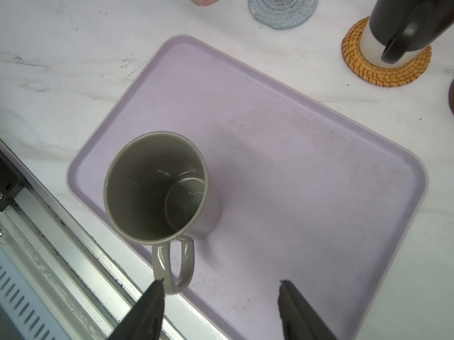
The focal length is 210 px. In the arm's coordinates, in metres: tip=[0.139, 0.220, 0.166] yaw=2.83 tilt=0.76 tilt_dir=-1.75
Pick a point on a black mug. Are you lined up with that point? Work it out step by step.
Black mug: pixel (406, 23)
Going straight down, the gripper lands at: (238, 265)
Gap right in the image ≈ 0.164 m
Gap up in the image ≈ 0.206 m
Image right, in the arm's axes = (cos(yaw), sin(yaw)) = (cos(2.83), sin(2.83)) = (-0.952, 0.307)
Image up, in the arm's axes = (-sin(yaw), cos(yaw)) = (-0.307, -0.952)
Move = gap right · image right + gap up · image up = 0.164 · (-0.952, 0.307) + 0.206 · (-0.307, -0.952) = (-0.219, -0.146) m
Target = tip + move = (0.139, 0.220) + (-0.219, -0.146) = (-0.080, 0.074) m
Distance to move = √((-0.219)² + (-0.146)²) = 0.263 m
Lined up (within 0.02 m)? 0.263 ≥ 0.02, so no
